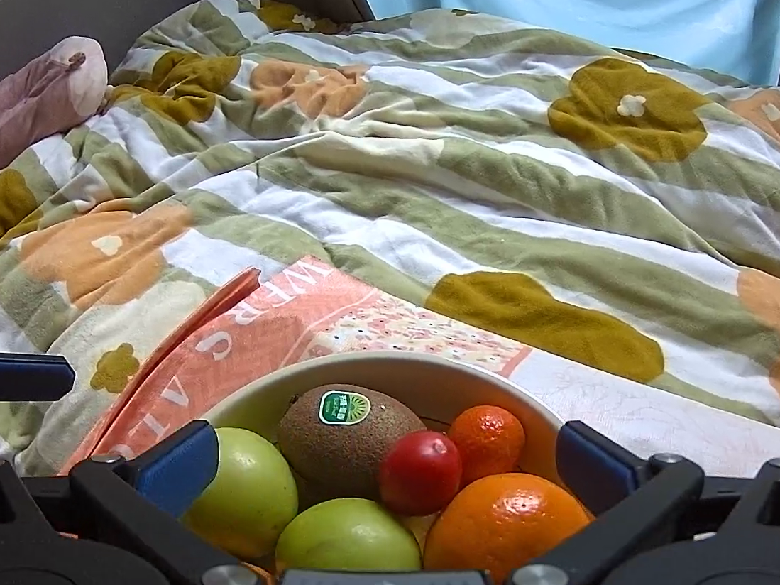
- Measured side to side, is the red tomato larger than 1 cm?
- yes
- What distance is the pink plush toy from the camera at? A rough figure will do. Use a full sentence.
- The distance between the lens and the pink plush toy is 78 cm.
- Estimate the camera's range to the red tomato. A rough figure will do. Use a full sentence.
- In camera coordinates, the red tomato has a depth of 18 cm.
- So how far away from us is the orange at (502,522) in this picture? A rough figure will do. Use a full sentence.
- The z-distance from the camera to the orange at (502,522) is 16 cm.
